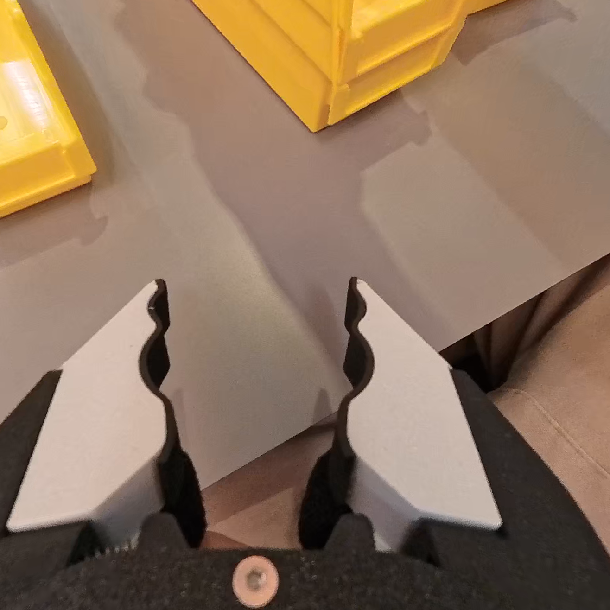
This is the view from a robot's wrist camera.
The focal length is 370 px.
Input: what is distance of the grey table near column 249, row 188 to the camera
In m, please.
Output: 0.244 m.
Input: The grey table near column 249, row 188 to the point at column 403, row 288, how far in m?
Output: 0.116 m.
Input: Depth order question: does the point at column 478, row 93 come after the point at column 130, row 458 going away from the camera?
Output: Yes.
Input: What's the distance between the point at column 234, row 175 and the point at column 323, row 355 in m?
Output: 0.132 m.
